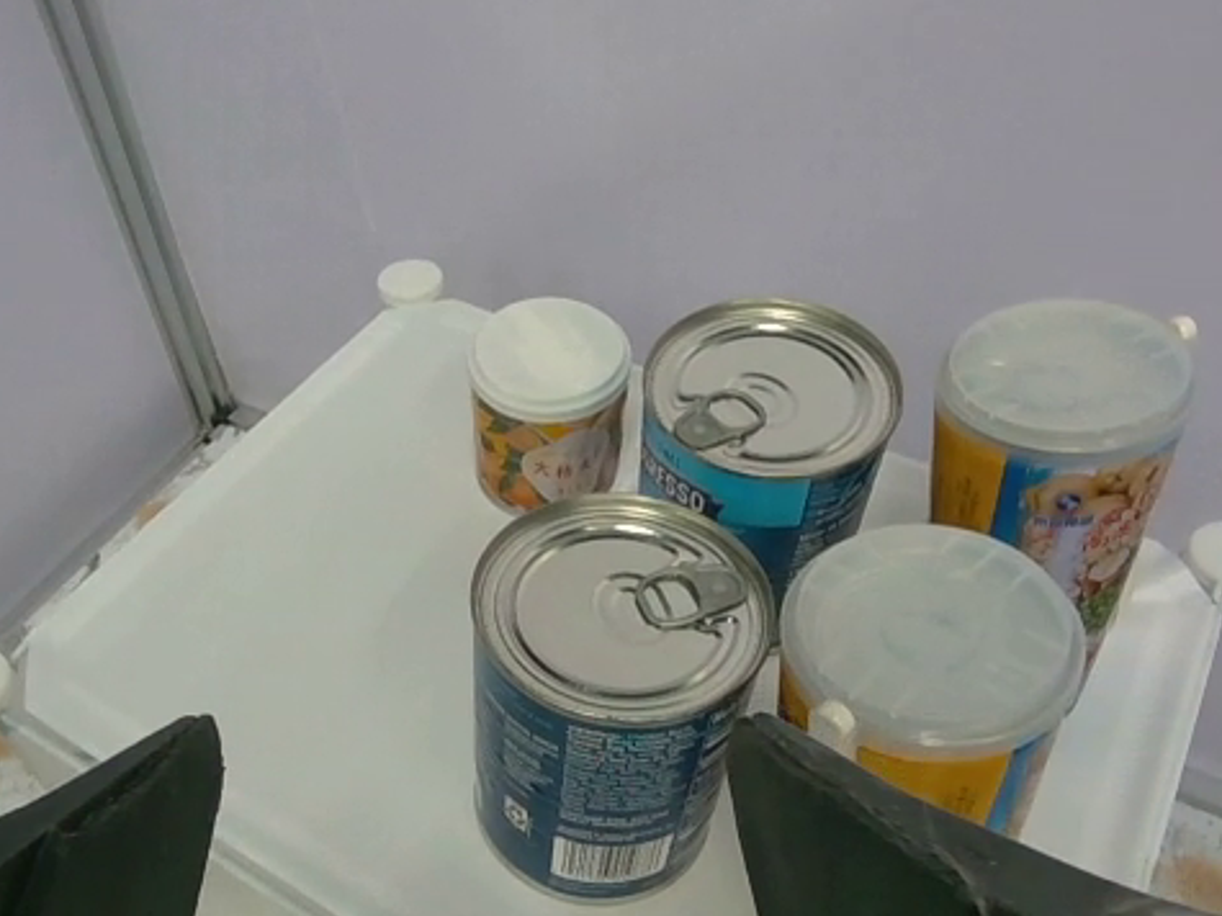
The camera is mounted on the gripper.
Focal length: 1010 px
- Calculate the distance from the white cabinet at (294, 567) to the dark blue tin at (623, 698).
A: 208 mm B: 50 mm C: 102 mm
- A
- Find the true width of the dark blue tin at (623, 698).
A: 77 mm B: 154 mm
- A
- Please estimate the real-world length of the dark blue tin at (623, 698), taking its longest visible dimension.
A: 78 mm B: 131 mm
- B
